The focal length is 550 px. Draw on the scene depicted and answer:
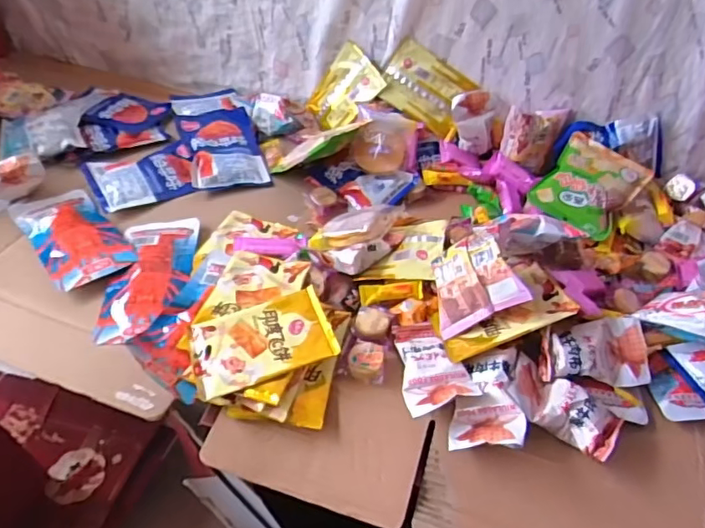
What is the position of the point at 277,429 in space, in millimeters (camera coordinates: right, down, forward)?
(-78, 175, 586)

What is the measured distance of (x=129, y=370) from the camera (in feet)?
2.052

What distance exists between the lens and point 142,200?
80.0 cm

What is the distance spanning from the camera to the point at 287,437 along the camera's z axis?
584 millimetres

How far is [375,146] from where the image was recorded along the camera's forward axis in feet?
2.700

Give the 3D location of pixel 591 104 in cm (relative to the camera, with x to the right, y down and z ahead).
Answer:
(37.2, -24.9, 82.3)

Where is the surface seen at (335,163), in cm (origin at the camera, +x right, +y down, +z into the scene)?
(-2.5, -15.8, 85.5)

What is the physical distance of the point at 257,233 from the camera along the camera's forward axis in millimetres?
773

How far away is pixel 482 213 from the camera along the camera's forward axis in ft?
2.563

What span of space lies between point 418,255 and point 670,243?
36.9 centimetres

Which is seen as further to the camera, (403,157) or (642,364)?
(403,157)

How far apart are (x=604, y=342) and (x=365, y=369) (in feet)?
0.882

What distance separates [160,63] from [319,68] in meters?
0.327

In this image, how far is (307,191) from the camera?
835 millimetres

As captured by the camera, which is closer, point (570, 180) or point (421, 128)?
point (570, 180)

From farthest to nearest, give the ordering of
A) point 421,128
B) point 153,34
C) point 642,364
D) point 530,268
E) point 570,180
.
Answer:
point 153,34
point 421,128
point 570,180
point 530,268
point 642,364

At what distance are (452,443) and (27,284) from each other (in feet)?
1.782

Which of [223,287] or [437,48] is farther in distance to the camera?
[437,48]

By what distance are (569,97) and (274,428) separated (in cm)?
64.7

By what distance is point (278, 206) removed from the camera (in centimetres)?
82.4

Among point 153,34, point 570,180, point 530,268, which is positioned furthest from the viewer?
point 153,34

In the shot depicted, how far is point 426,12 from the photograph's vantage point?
81.7 cm

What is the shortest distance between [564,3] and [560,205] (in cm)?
28.2
